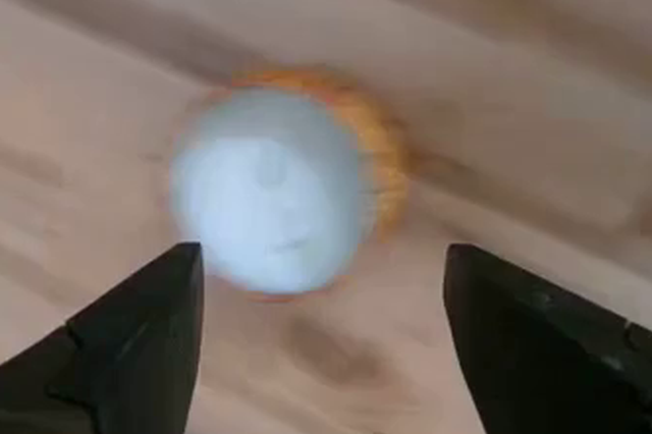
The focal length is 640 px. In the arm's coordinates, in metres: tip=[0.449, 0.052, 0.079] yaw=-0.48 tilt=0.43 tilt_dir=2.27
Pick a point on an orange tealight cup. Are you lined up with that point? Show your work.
Orange tealight cup: pixel (293, 185)
Spot straight below the gripper: (422, 170)
Offset right in the picture ≈ -0.026 m
Offset up in the picture ≈ 0.001 m
Picture right, in the arm's axes = (cos(yaw), sin(yaw)) = (cos(-0.48), sin(-0.48)) = (0.887, -0.462)
Picture up, in the arm's axes = (-sin(yaw), cos(yaw)) = (0.462, 0.887)
Move = offset right × picture right + offset up × picture up = -0.026 × (0.887, -0.462) + 0.001 × (0.462, 0.887) = (-0.023, 0.013) m
Target = tip + move = (0.449, 0.052) + (-0.023, 0.013) = (0.426, 0.065) m
Distance to move = √((-0.023)² + 0.013²) = 0.026 m
Lined up (within 0.02 m)? 0.026 ≥ 0.02, so no
